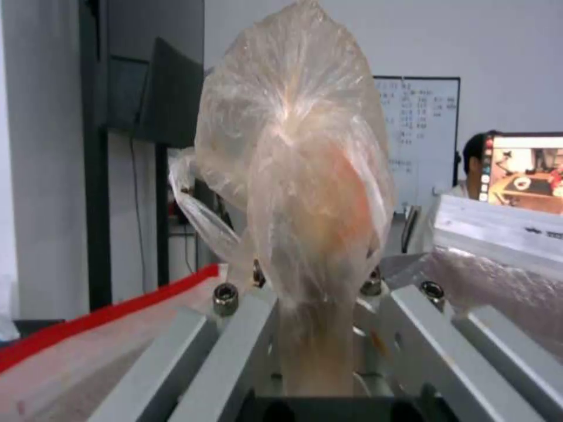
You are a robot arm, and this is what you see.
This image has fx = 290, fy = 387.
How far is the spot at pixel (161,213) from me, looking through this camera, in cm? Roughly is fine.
128 cm

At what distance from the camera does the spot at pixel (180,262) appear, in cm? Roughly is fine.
168 cm

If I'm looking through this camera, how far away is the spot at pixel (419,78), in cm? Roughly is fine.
266 cm

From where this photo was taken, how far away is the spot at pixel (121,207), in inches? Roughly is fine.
42 in

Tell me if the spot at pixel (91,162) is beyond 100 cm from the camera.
no

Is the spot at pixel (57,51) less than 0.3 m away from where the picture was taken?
no

